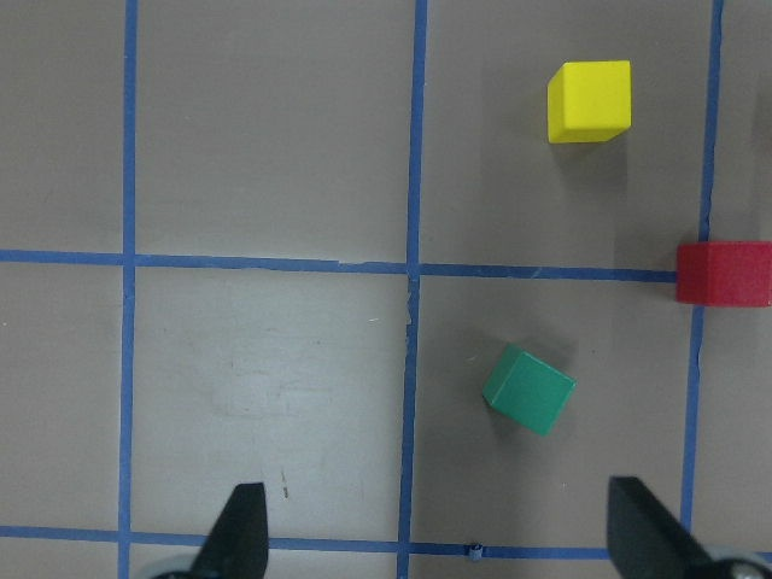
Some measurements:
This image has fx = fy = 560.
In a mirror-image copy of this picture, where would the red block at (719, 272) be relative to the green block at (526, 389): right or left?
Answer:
left
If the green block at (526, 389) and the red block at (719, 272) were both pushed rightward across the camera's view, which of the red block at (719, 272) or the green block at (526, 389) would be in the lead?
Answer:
the red block
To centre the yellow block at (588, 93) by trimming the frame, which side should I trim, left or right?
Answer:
left
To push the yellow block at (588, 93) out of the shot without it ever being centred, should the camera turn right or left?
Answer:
left
